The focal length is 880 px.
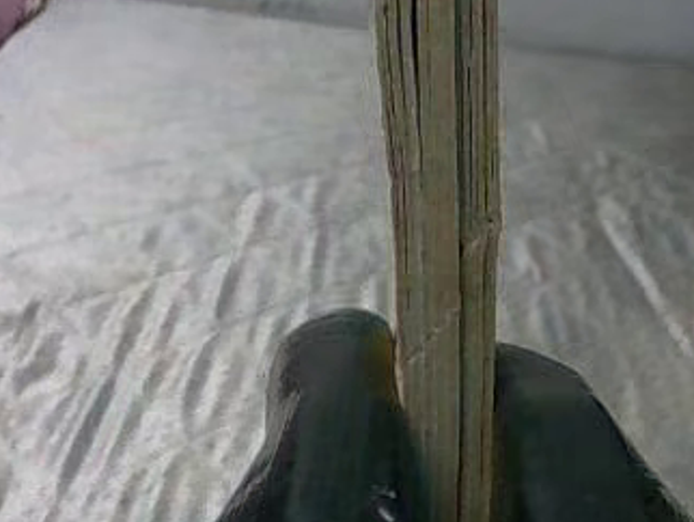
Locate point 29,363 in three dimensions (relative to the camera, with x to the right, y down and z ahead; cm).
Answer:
(-24.4, 7.9, 67.9)

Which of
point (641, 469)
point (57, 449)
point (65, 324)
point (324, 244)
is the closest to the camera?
point (641, 469)

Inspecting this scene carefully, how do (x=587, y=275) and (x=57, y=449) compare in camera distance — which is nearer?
(x=57, y=449)

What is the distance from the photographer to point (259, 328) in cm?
74.5

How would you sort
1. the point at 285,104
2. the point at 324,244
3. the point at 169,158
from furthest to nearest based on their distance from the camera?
the point at 285,104 → the point at 169,158 → the point at 324,244

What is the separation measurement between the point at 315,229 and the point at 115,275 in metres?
0.21

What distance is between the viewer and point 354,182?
3.244ft

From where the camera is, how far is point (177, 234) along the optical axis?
2.822ft

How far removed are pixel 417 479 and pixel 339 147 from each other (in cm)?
99.9

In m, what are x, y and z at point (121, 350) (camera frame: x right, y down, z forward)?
(-0.179, 0.072, 0.702)

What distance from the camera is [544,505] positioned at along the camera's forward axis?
2.56 inches

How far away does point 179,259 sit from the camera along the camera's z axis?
820 millimetres

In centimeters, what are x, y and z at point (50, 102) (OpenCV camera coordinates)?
(-35.9, -19.1, 108.6)

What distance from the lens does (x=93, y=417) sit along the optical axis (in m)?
0.63

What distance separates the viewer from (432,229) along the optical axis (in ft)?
0.24

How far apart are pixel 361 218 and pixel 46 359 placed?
36.4 centimetres

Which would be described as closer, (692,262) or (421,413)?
(421,413)

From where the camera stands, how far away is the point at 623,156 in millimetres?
1138

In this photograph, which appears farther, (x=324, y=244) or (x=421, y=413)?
(x=324, y=244)

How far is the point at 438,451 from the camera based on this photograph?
0.07 meters

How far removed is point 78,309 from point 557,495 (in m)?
0.72

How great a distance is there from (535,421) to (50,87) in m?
1.14

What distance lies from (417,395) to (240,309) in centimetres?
70.0
